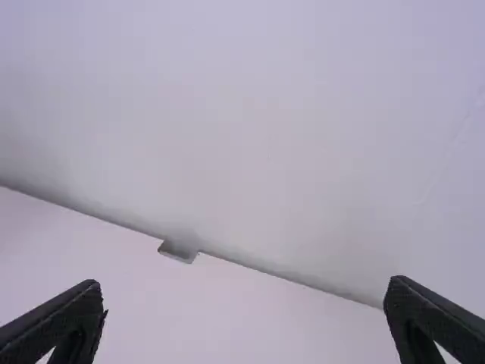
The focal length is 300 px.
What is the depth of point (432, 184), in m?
0.367
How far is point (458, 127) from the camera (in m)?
0.327
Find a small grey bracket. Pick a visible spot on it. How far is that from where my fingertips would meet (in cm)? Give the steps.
Where the fingertips would meet: pixel (245, 294), depth ≈ 9.5 cm
Small grey bracket: pixel (177, 252), depth ≈ 52.0 cm
Forward = object depth − fingertip depth = 52.0 − 9.5 = 42.5 cm
Right of the fingertips ≈ -11.6 cm
Down from the fingertips ≈ 8.2 cm
Distance = √(forward² + right² + down²) = √(42.5² + (-11.6)² + 8.2²) = 44.8 cm
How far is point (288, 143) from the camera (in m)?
0.395
